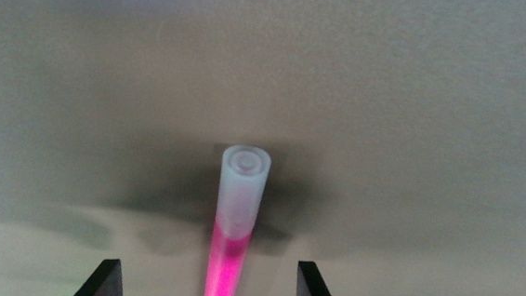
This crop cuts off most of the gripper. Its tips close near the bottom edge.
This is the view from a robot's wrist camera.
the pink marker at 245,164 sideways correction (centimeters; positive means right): 1.5
